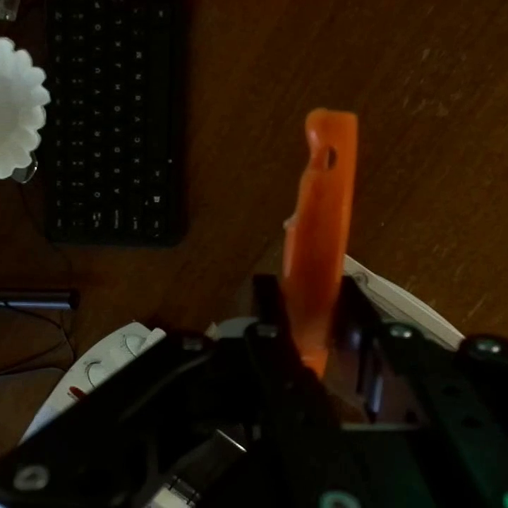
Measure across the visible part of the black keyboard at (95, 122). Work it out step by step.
True size ≈ 12.9 cm
Edges: (46, 122), (183, 122)
Size in pixels = 183 − 46 = 137 px
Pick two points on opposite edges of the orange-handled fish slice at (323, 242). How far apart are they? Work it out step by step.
True size ≈ 1.8 cm
Edges: (286, 237), (346, 246)
Size in pixels = √((346 − 286)² + (246 − 237)²) = 61 px
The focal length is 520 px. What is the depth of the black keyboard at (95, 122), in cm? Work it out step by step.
Depth = focal length × true size ÷ size in pixels = 520 × 12.9 ÷ 137 = 49.0 cm
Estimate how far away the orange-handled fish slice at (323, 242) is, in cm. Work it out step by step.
Depth = focal length × true size ÷ size in pixels = 520 × 1.8 ÷ 61 = 15.3 cm
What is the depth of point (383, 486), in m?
0.08
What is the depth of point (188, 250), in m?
0.51
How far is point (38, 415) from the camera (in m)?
0.34
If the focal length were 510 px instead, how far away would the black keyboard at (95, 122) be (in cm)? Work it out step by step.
Depth = focal length × true size ÷ size in pixels = 510 × 12.9 ÷ 137 = 48.0 cm
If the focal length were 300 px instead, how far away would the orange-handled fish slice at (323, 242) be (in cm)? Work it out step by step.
Depth = focal length × true size ÷ size in pixels = 300 × 1.8 ÷ 61 = 8.9 cm
